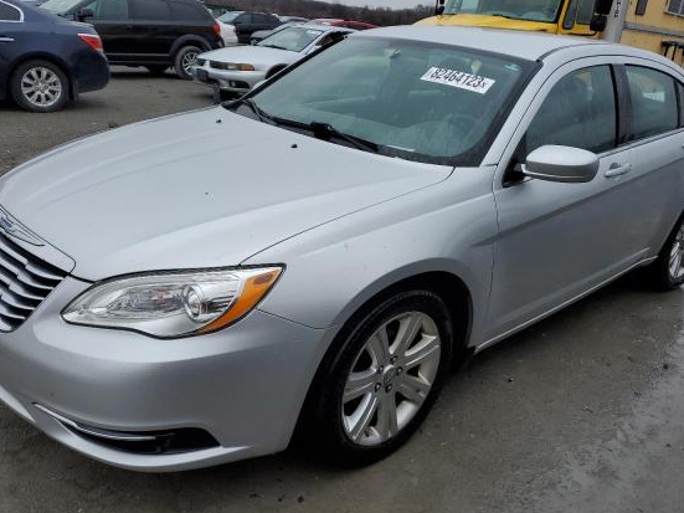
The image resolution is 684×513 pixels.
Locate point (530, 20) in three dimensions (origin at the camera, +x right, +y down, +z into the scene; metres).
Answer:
(2.36, -2.95, 8.30)

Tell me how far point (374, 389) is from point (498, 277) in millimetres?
735

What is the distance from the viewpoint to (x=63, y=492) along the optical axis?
7.71ft

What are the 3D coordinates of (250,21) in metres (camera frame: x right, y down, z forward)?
(-3.25, -8.31, 23.88)

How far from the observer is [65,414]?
203 cm

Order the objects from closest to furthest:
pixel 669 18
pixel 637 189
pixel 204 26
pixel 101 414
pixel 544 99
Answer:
pixel 101 414
pixel 544 99
pixel 637 189
pixel 669 18
pixel 204 26

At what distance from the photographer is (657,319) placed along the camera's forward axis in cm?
409

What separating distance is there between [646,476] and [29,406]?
2.30 m

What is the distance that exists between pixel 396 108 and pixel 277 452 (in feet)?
5.26

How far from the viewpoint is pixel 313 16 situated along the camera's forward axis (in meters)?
54.9

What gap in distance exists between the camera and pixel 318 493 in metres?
2.42

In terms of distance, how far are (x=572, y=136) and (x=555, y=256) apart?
586mm

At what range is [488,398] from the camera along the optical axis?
3110mm

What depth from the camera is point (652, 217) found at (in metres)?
3.81

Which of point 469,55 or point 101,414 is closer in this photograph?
point 101,414

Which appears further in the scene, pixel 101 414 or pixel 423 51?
pixel 423 51

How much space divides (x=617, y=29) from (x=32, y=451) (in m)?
8.56

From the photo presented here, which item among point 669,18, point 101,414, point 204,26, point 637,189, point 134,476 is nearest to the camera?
point 101,414

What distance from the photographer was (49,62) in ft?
28.4

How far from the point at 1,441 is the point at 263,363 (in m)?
1.26

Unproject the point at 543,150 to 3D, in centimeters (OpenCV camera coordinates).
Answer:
(81, -42, 265)

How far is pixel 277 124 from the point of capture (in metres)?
3.18

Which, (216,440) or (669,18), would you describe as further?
(669,18)
